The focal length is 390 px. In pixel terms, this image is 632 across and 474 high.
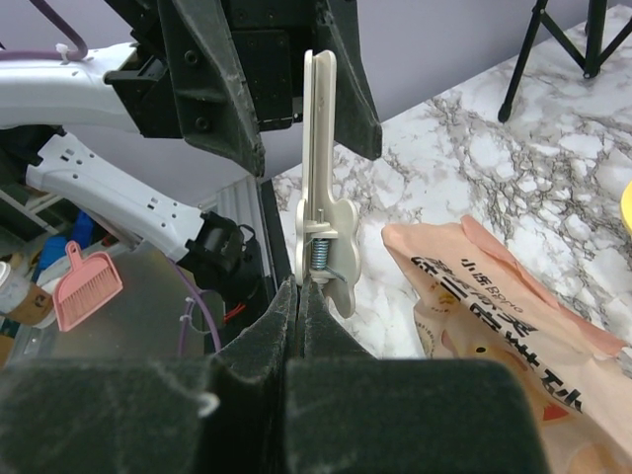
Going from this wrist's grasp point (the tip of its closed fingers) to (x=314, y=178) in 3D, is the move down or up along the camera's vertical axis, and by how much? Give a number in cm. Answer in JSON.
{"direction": "up", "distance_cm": 4.4}

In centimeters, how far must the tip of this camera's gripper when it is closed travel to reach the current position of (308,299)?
2.7

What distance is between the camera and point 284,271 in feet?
2.04

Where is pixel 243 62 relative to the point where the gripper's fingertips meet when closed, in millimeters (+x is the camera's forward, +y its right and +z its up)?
(47, -32, 109)

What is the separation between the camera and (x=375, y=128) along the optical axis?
0.15 meters

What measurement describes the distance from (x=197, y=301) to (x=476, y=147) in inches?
20.12

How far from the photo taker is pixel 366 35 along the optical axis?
2.200ft

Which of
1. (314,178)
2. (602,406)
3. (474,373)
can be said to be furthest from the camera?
(602,406)

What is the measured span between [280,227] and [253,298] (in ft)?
0.48

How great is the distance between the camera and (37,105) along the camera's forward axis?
0.34 meters

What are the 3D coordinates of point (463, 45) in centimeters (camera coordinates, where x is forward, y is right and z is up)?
(71.4, 27.0, 35.9)

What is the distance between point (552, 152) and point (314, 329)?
0.58 meters

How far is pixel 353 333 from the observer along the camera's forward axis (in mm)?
503

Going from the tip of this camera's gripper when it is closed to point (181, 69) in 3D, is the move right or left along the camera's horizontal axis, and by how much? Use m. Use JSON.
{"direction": "left", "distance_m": 0.059}

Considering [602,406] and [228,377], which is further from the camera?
[602,406]

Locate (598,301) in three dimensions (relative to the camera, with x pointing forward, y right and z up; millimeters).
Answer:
(407, 298, -66)

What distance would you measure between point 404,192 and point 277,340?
1.822ft

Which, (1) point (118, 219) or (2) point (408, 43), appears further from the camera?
(2) point (408, 43)

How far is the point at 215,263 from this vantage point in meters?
0.51

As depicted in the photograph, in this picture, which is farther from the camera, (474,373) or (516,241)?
(516,241)

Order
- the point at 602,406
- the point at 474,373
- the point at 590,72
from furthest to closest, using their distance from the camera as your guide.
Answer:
the point at 590,72 > the point at 602,406 > the point at 474,373

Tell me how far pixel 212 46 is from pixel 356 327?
1.352 feet

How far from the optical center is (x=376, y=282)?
53.5 cm

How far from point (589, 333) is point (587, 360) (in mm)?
93

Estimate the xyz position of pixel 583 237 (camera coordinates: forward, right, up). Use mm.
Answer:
(456, 314, 2)

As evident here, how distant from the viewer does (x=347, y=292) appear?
16.2 centimetres

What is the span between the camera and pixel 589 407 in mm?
217
